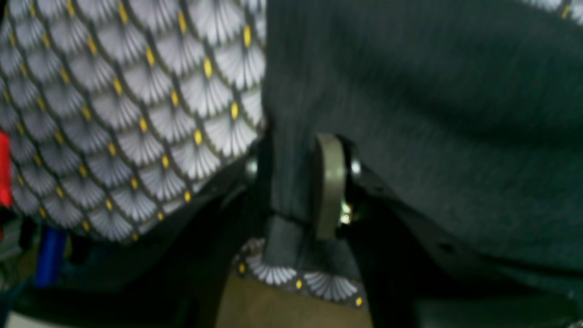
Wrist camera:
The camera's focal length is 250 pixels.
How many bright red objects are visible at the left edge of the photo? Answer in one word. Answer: One
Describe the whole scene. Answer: A dark, plain cloth lies over a fabric with a repeating pale and dark pattern with small yellow accents. The tips of a gripper reach in from the bottom towards the dark cloth. Part of a brownish surface shows at the bottom, and bits of red and blue appear at the left.
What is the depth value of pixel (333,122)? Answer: 13.9 cm.
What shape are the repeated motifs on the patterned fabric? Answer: They are shaped like fans or scallop shells.
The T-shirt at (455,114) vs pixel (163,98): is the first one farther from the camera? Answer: No.
